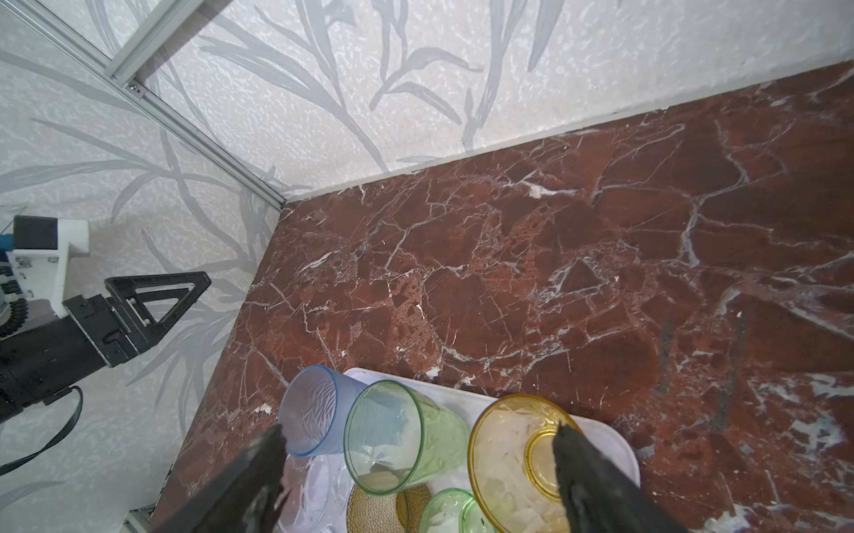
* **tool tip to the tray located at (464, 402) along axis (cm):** 20.2
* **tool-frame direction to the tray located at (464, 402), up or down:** down
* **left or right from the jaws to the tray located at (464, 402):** right
